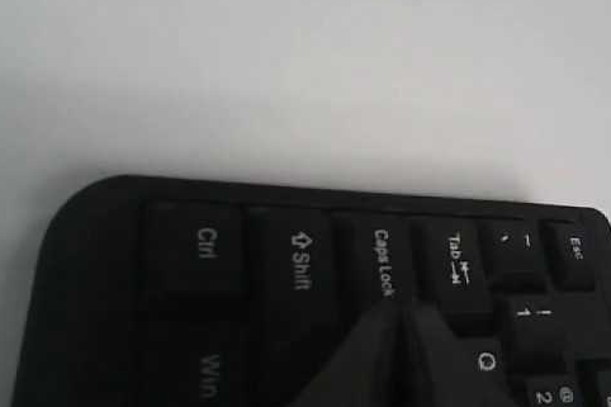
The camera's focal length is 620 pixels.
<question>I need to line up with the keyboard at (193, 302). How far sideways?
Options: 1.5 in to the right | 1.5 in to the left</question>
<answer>1.5 in to the left</answer>
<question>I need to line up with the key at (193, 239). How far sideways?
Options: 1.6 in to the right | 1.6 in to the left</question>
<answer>1.6 in to the left</answer>
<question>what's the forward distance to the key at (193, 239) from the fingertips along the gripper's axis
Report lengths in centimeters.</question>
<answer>1.0 cm</answer>
